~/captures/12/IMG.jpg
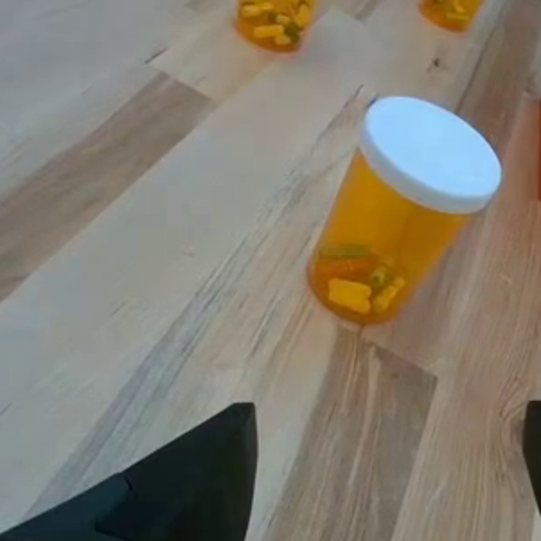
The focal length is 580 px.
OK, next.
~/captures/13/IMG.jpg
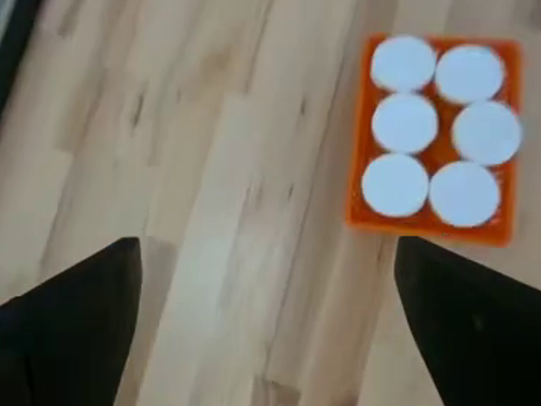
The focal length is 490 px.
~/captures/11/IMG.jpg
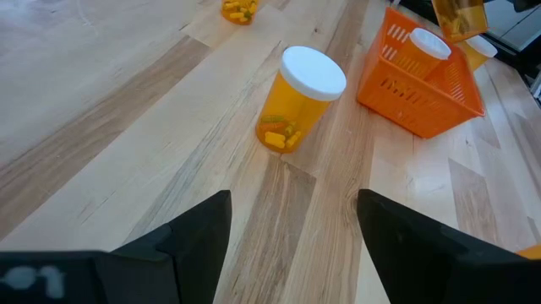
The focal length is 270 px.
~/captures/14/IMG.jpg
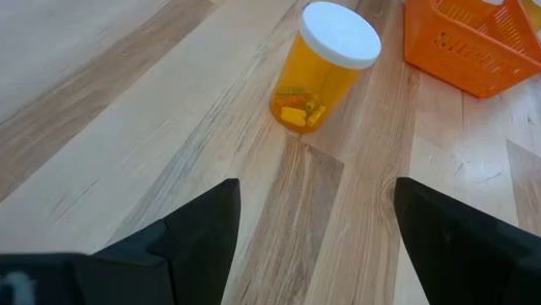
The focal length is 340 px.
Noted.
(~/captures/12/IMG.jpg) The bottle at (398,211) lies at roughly 17.1 centimeters from the camera.
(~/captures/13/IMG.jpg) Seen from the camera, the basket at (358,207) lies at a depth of 35.9 centimeters.
